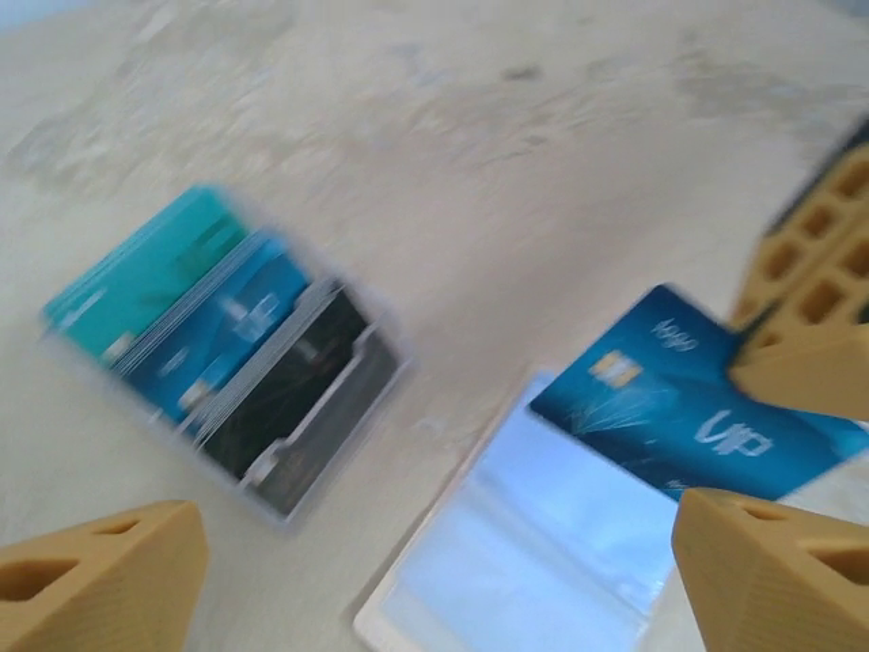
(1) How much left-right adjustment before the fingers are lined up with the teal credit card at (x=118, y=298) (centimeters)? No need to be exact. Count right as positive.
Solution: -13
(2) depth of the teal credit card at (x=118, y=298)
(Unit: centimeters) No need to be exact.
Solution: 22
